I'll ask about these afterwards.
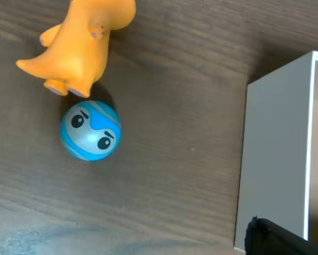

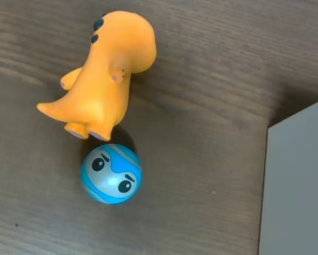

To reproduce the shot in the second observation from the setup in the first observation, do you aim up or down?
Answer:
up
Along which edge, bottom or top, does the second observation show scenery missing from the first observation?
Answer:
top
